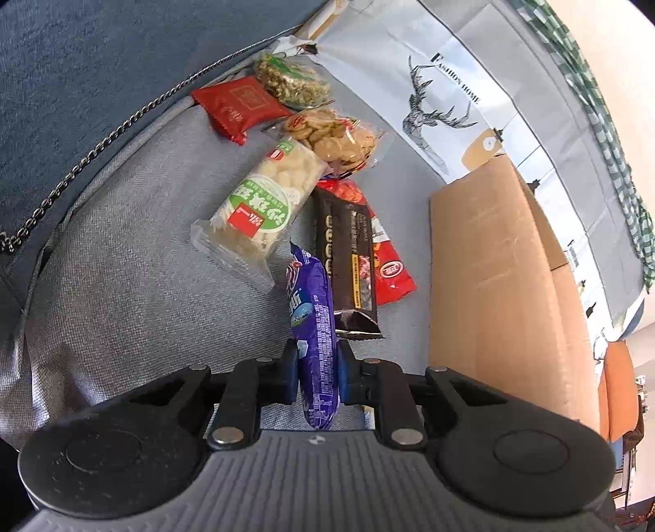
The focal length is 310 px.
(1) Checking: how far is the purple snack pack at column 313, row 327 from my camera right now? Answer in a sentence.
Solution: The camera depth at the purple snack pack at column 313, row 327 is 14.2 centimetres.
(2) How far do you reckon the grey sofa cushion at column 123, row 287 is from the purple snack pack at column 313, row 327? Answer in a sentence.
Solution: The distance from the grey sofa cushion at column 123, row 287 to the purple snack pack at column 313, row 327 is 10.0 centimetres.
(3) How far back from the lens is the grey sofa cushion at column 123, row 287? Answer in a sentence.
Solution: By my estimate, the grey sofa cushion at column 123, row 287 is 13.3 centimetres from the camera.
